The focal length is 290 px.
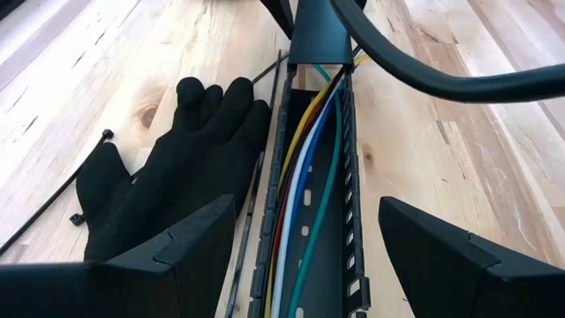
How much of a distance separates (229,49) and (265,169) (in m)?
0.163

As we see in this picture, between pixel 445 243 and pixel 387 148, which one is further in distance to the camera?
pixel 387 148

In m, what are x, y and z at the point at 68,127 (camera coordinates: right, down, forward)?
(-0.182, -0.029, 0.237)

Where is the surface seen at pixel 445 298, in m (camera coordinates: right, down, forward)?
(0.040, 0.034, 0.071)

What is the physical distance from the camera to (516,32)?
0.341 m

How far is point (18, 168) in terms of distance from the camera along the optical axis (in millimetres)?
213

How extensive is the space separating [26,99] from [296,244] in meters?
0.276

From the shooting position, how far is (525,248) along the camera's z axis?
0.602 ft

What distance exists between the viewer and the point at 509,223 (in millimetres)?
193

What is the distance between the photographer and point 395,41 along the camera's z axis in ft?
1.061

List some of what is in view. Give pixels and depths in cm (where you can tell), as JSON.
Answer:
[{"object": "cables", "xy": [301, 166]}, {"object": "black slotted plastic tray", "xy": [348, 220]}, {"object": "floppy black glove", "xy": [168, 185], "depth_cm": 18.4}]

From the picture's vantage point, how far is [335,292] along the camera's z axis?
0.516ft

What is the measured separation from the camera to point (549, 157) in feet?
0.749

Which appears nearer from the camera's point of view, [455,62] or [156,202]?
[156,202]

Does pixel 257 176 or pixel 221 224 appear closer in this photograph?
pixel 221 224

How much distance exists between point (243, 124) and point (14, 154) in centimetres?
17.9

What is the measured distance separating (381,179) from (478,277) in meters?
0.156

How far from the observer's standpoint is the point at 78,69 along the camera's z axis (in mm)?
283
